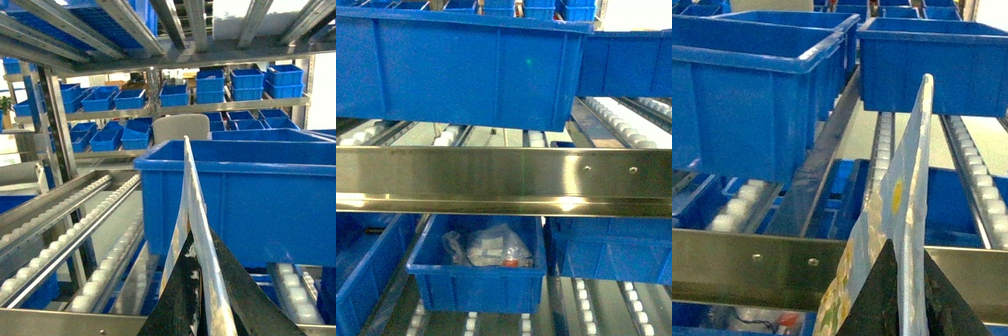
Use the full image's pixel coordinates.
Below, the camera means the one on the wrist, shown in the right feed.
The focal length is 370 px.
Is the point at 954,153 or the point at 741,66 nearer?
the point at 741,66

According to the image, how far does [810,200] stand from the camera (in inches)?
17.52

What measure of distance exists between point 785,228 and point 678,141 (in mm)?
224

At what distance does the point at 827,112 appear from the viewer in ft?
2.216

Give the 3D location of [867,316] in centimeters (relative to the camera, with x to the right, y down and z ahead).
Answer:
(0.5, 2.8, 6.9)

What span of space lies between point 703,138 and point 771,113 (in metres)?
0.107

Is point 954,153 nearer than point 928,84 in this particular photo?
No

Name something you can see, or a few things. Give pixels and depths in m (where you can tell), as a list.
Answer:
- conveyor (975, 162): 0.577 m
- flower gift bag (886, 213)

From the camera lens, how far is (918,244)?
0.276ft

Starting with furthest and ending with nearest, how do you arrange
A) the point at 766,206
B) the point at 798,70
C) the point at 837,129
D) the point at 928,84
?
the point at 837,129
the point at 766,206
the point at 798,70
the point at 928,84

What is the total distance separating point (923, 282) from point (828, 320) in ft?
0.474

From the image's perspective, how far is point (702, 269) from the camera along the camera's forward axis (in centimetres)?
40.7

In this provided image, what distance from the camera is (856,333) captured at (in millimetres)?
66

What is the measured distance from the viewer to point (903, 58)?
738 millimetres

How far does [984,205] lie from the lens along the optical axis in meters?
0.472

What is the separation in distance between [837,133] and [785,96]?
18.4 centimetres

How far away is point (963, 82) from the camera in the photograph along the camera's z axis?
0.747m

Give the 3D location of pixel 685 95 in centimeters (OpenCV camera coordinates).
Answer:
(-19.3, -9.2, 48.2)
